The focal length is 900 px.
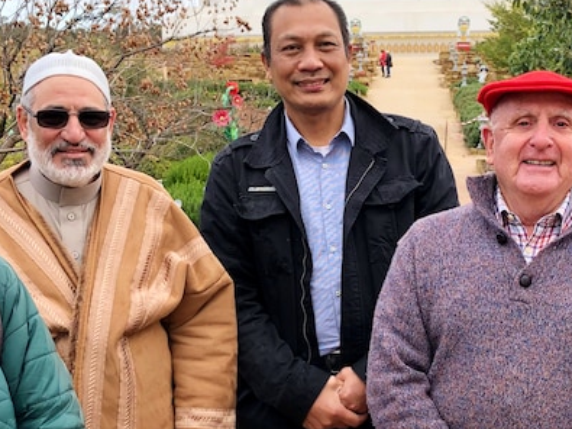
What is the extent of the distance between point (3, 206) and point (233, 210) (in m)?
0.69

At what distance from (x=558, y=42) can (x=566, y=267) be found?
5983 millimetres

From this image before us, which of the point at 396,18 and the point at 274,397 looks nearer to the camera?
the point at 274,397

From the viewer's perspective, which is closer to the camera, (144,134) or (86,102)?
(86,102)

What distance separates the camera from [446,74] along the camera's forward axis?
3220 cm

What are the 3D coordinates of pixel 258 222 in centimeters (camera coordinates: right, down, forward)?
(-8, 3, 286)

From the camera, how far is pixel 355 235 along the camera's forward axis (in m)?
2.83

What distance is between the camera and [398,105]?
80.8ft

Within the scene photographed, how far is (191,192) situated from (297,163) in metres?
6.15

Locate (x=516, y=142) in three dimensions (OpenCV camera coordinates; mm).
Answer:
(573, -178, 2205)

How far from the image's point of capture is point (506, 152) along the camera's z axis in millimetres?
2227

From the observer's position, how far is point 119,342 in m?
2.50

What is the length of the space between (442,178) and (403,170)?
15cm

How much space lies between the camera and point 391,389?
217 cm

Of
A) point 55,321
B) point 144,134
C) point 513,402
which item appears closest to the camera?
point 513,402

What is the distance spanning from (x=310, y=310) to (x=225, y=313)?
0.96 ft

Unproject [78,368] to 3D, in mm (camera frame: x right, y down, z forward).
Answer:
(-558, 419, 2467)

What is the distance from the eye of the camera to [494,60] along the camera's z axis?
25223 millimetres

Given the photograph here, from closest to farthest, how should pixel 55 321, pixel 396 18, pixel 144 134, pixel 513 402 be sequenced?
pixel 513 402 < pixel 55 321 < pixel 144 134 < pixel 396 18

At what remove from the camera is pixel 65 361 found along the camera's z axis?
8.13 ft

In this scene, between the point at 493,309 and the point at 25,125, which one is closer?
the point at 493,309

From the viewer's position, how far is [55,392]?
2065mm

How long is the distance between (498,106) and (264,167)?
877mm
